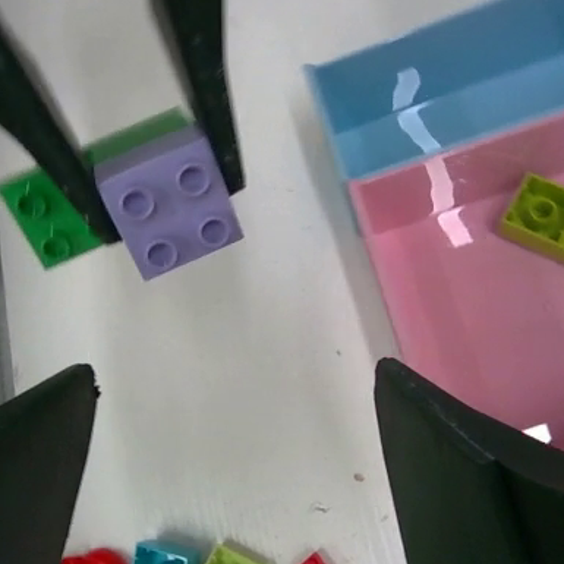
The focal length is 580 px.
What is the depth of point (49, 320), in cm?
39.6
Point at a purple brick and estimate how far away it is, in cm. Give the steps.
Location: (166, 197)
Opposite edges: (144, 146), (194, 258)
Apparent size = sqrt((194 - 144)**2 + (258 - 146)**2) = 123 px
Physical size ~ 3.3 cm
Distance = focal length * physical size / apparent size = 580 * 3.3 / 123 = 15.6 cm
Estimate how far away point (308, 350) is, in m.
0.344
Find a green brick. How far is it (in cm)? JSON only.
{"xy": [550, 219], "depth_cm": 30.4}
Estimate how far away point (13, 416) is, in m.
0.106
